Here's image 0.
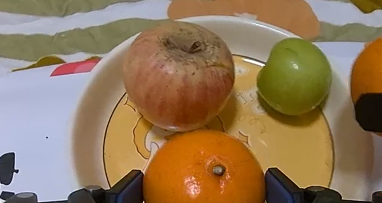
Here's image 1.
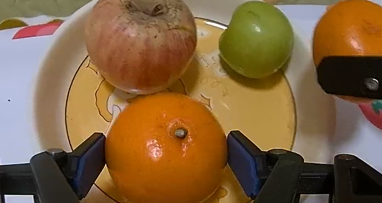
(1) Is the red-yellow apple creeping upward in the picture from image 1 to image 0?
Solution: No
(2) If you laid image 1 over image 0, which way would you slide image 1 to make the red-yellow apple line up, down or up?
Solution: Down
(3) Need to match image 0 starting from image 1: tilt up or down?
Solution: Up
